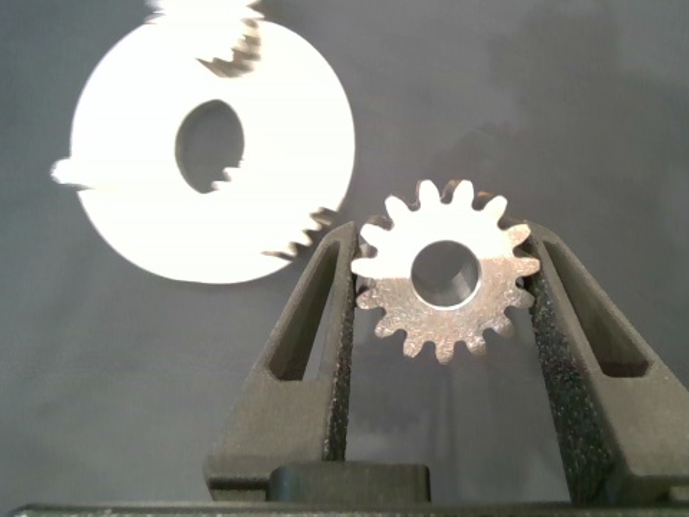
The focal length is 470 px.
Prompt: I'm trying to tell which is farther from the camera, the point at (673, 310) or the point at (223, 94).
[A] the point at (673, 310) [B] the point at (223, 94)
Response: B

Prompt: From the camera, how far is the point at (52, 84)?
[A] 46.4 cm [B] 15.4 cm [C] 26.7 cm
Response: C

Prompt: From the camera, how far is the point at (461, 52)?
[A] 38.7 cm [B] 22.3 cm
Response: B

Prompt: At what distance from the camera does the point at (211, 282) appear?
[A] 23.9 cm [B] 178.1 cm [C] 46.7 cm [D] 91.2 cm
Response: A

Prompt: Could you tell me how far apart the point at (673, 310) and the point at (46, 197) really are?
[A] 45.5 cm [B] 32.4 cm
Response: B

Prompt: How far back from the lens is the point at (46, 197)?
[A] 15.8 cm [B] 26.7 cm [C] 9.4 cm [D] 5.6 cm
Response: B

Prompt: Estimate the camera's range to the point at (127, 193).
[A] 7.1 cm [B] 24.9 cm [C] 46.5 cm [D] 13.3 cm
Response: B

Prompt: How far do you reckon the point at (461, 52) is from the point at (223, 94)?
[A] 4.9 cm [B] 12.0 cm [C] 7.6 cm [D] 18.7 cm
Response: B

